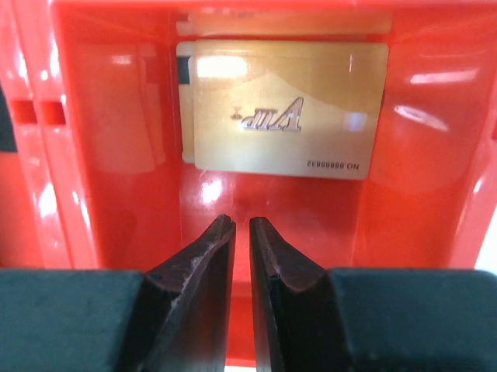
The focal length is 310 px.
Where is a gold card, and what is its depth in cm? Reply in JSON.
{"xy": [283, 108], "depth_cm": 13.8}
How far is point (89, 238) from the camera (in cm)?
9.1
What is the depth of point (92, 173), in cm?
8.8
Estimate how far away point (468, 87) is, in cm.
8.3
